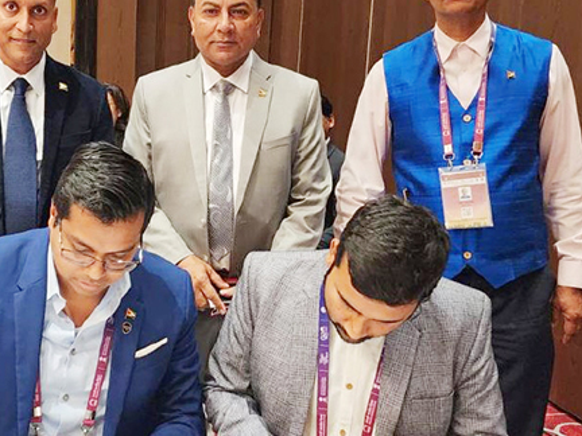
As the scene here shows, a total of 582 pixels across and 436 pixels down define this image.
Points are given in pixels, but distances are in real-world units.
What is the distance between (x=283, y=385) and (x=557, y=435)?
0.57 meters

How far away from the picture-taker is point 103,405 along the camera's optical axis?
60.0 inches

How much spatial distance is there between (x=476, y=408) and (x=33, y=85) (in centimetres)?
101

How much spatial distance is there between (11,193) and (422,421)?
2.84 ft

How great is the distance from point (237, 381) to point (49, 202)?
49 cm

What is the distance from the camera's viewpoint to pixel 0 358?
58.0 inches

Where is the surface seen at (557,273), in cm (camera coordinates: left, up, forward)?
(-51, -11, 176)

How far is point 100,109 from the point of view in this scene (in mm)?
1760

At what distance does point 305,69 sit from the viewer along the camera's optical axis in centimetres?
201

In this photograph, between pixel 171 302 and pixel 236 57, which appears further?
pixel 236 57

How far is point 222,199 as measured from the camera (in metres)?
1.92

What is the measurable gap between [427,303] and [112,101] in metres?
1.03

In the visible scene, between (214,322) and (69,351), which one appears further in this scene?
(214,322)

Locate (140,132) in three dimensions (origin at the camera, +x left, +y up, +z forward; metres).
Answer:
(0.33, 0.19, 1.97)

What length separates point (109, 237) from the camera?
138cm

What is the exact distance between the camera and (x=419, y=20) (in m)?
1.70

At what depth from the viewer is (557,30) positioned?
1667 mm

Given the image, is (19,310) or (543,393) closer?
(19,310)

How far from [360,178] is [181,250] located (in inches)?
16.9

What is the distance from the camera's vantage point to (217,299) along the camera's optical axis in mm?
1875

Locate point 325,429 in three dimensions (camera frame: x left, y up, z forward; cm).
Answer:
(-6, -38, 160)
